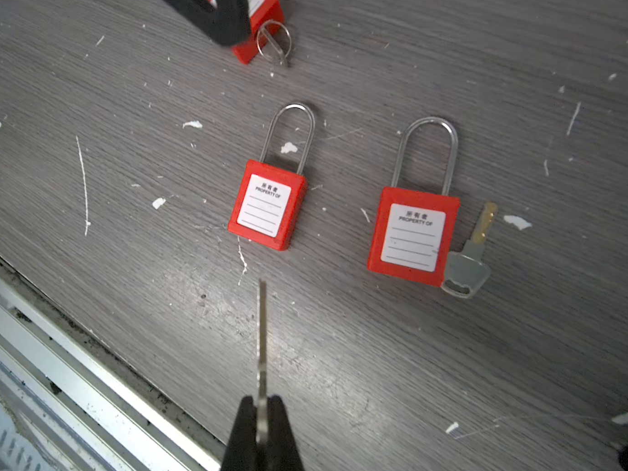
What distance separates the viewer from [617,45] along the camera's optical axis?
0.188m

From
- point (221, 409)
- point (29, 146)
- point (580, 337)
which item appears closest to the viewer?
point (580, 337)

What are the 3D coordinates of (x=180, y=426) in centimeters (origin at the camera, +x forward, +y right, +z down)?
(21.4, -9.9, 13.3)

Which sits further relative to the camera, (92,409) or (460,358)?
(92,409)

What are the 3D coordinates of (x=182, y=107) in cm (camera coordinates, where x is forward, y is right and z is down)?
(21.5, -10.0, -9.0)

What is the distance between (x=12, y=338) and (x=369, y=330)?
0.987 feet

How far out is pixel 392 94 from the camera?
0.199 metres

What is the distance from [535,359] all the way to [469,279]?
0.050 metres

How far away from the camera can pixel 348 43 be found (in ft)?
0.665

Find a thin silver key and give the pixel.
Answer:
[263,333]

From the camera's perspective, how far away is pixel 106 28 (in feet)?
0.737

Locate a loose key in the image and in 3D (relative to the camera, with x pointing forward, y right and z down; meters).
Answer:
(467, 263), at (0.191, 0.084, 0.015)

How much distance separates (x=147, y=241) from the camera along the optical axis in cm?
21.7

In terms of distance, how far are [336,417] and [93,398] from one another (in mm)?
190

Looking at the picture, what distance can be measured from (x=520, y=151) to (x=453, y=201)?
0.051m

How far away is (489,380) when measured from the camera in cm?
19.1

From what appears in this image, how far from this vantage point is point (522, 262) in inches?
7.50

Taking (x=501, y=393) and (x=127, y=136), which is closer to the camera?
(x=501, y=393)

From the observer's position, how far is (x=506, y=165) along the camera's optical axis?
192 millimetres
